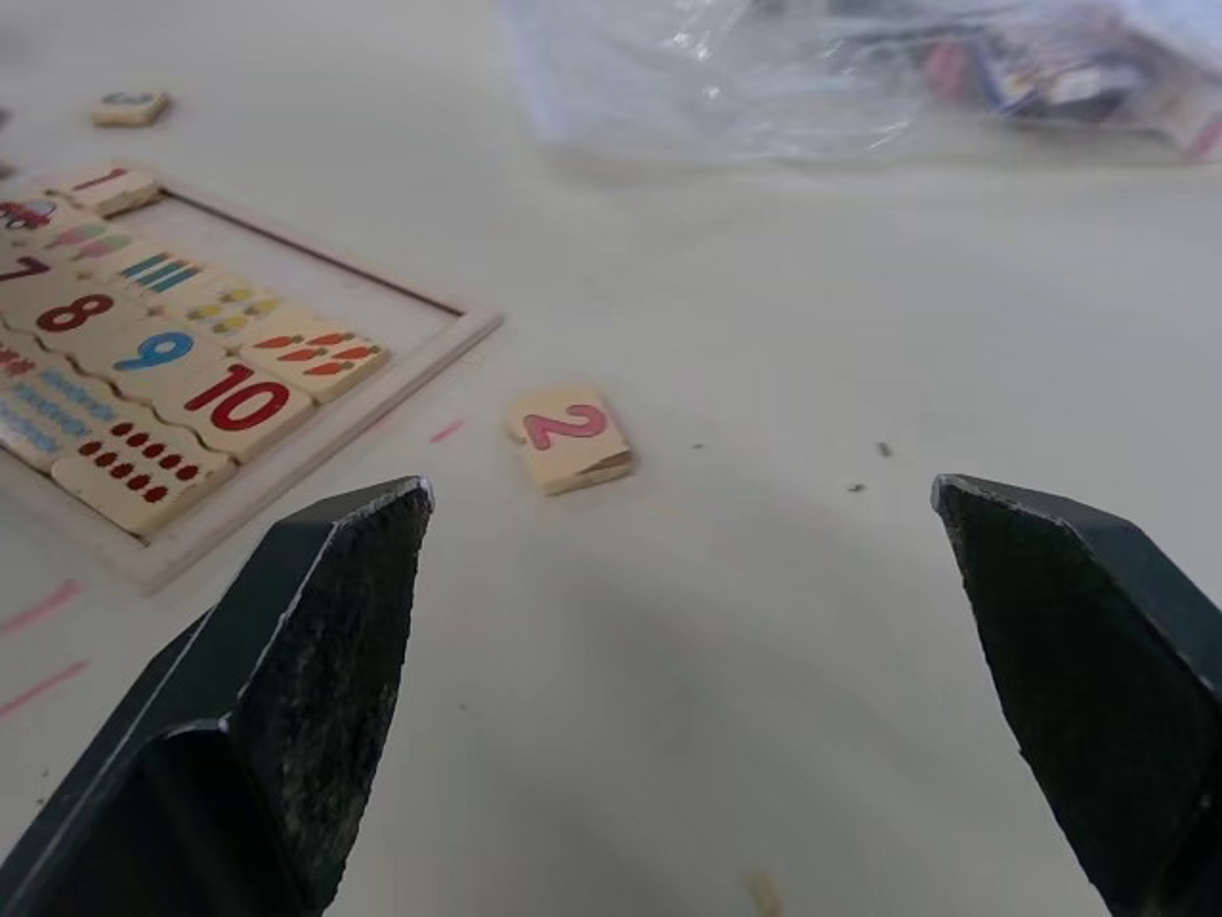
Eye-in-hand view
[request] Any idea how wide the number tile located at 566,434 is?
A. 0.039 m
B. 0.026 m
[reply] B. 0.026 m
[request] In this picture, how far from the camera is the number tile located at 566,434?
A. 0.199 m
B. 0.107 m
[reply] A. 0.199 m
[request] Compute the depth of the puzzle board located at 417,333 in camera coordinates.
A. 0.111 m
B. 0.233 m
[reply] B. 0.233 m
